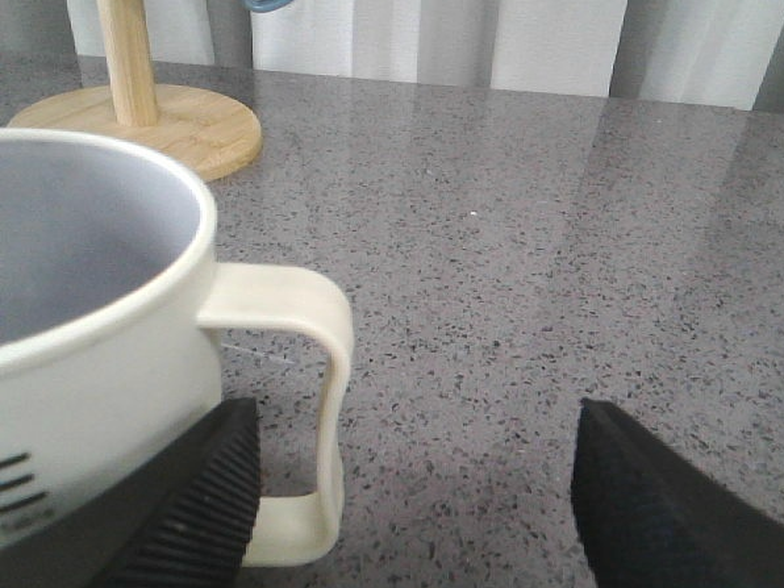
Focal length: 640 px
**Question:** How far apart sideways are the gripper tips and the cream handle at 267,297, and in what direction? Use cm.
**Answer:** Left: 3 cm.

**Question:** sideways and vertical correction to aim the gripper at the cup? Use cm.
**Answer:** Left: 5 cm, up: 2 cm.

**Question:** Per the end effector's camera, does it need to go up or down to point at the cream handle at 267,297?
**Answer:** Up.

